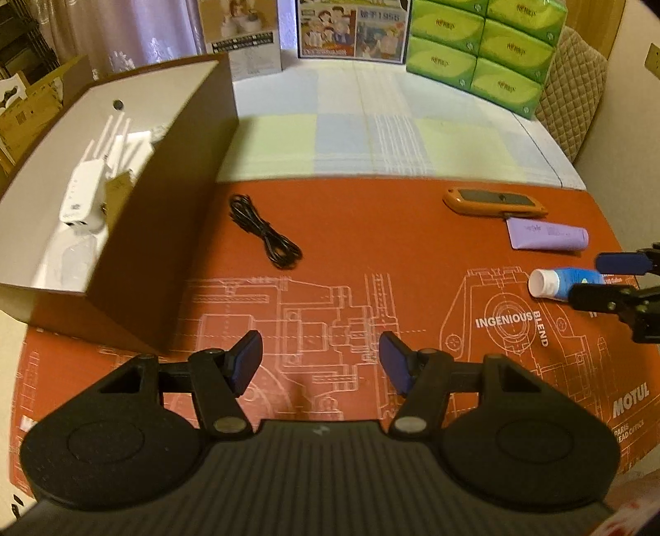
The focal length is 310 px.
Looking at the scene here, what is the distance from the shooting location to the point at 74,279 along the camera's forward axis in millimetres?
269

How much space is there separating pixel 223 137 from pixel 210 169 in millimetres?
64

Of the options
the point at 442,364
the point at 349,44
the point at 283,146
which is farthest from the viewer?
the point at 349,44

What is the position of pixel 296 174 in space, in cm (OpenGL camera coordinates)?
(-3.0, 10.1, -34.9)

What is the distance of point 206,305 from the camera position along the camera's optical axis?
0.260 metres

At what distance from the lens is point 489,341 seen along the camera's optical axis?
238mm

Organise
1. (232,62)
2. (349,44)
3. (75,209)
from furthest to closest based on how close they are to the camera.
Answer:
1. (349,44)
2. (232,62)
3. (75,209)

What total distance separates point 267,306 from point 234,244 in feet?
0.251

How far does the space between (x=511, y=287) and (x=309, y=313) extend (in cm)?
20.1

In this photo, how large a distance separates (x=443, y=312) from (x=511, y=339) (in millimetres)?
74

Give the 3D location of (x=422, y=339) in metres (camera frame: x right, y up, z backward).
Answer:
(0.084, -0.065, -0.243)

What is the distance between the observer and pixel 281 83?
0.479m

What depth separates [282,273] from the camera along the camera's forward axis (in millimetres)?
278

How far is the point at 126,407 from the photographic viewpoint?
0.057 metres

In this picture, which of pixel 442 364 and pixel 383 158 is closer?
pixel 442 364

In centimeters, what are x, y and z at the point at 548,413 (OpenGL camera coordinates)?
(5.5, -3.7, -5.2)

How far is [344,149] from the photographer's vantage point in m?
0.373

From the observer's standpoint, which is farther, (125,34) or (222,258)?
(125,34)

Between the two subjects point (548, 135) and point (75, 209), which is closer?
point (75, 209)

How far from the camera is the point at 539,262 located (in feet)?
0.924

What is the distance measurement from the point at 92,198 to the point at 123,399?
32.9 cm

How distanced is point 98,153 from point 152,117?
0.111m

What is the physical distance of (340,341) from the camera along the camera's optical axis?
0.798ft
